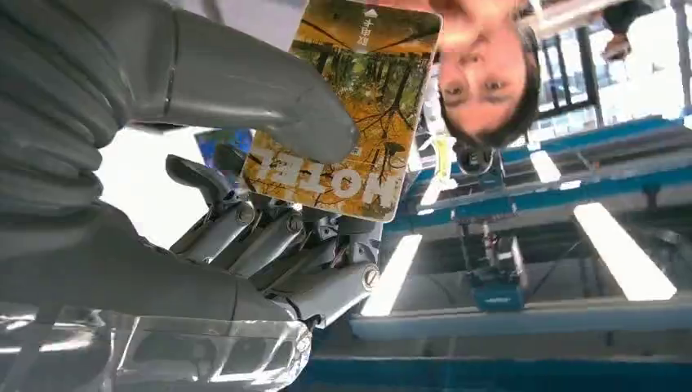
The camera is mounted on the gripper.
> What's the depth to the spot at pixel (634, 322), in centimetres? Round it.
174 cm
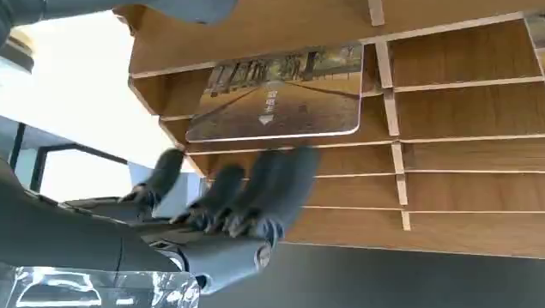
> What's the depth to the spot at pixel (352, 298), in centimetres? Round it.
26 cm
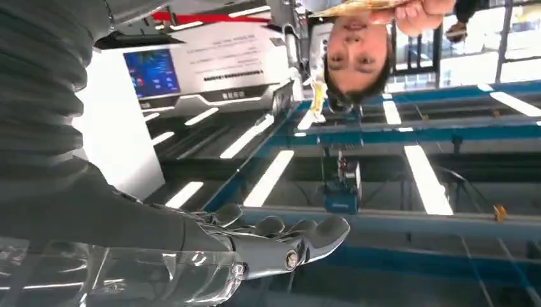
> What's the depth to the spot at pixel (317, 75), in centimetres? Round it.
189 cm
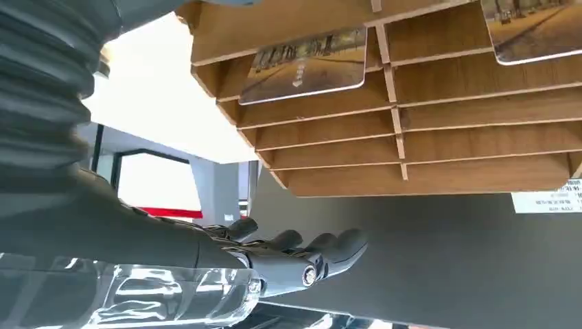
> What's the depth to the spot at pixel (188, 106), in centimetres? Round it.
41 cm
